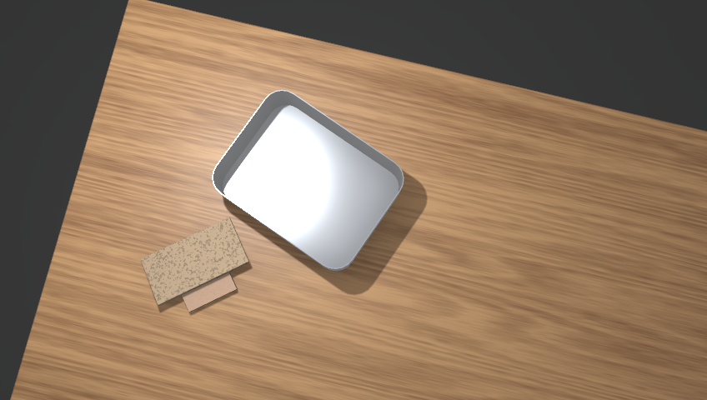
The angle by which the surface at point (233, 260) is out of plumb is 77 deg.
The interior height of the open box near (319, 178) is 8.1 centimetres.
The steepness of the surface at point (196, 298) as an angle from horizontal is 0 deg.
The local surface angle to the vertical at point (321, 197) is 90 deg.
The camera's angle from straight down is 8 deg.
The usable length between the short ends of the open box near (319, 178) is 24.3 centimetres.
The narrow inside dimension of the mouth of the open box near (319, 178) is 18.3 centimetres.
